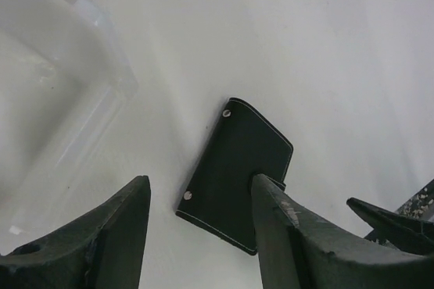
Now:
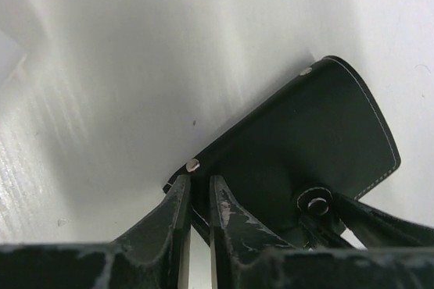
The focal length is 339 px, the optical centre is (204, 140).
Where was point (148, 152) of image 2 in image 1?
[185, 144]
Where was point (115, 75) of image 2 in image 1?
[167, 102]
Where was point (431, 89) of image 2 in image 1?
[339, 106]
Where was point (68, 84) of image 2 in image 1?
[144, 107]
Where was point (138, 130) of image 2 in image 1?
[180, 131]
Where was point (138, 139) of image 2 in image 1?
[180, 136]
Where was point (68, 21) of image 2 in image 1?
[143, 75]
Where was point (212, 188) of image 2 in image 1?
on the gripper
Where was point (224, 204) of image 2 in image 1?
on the gripper
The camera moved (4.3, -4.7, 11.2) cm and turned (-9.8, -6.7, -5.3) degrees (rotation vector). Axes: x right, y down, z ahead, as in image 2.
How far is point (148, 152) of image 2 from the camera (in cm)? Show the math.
In image 1: (185, 144)
Lens distortion: small
With the camera's turn undone = (185, 144) rotated by (9.8, 6.7, 5.3) degrees = (227, 86)
Parallax in x = 227 - 148 = 79 px
Pixels from centre = 227 - 204 = 23 px
Depth = (focal length · move right - pixels from centre · move ahead) / parallax = (339 · 4.3 - 23 · 11.2) / 79 = (1457.7 - 257.6) / 79 = 1200.1 / 79 = 15.2 cm
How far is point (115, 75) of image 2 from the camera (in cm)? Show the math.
In image 1: (167, 102)
Lens distortion: small
With the camera's turn undone = (167, 102) rotated by (9.8, 6.7, 5.3) degrees = (213, 40)
Parallax in x = 213 - 115 = 98 px
Pixels from centre = 213 - 204 = 9 px
Depth = (focal length · move right - pixels from centre · move ahead) / parallax = (339 · 4.3 - 9 · 11.2) / 98 = (1457.7 - 100.8) / 98 = 1356.9 / 98 = 13.8 cm
